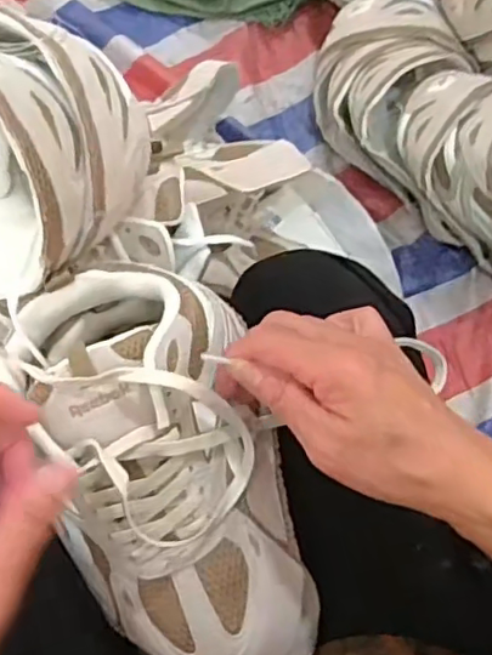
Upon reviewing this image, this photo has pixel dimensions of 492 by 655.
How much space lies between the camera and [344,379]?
0.33m

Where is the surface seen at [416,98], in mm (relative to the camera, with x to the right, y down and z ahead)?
(186, -255, 784)

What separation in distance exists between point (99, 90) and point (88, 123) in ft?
0.07

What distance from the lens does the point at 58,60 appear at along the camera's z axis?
32.9 centimetres

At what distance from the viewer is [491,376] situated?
862mm

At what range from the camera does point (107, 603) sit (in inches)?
16.01

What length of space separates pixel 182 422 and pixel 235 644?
0.12m

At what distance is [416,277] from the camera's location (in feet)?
2.80

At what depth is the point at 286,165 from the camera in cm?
60.6

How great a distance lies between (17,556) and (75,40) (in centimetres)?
24.7

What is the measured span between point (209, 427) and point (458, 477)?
0.13m

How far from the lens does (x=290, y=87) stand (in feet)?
3.02

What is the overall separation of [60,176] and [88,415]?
125 millimetres

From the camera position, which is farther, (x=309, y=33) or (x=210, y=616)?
(x=309, y=33)

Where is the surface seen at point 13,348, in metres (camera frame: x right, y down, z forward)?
(-0.132, 0.011, 0.387)

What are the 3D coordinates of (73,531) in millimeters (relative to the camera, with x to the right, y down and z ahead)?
(-100, 116, 400)

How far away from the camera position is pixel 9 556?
0.26 metres

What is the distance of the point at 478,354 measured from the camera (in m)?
0.86

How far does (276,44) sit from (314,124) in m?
0.13
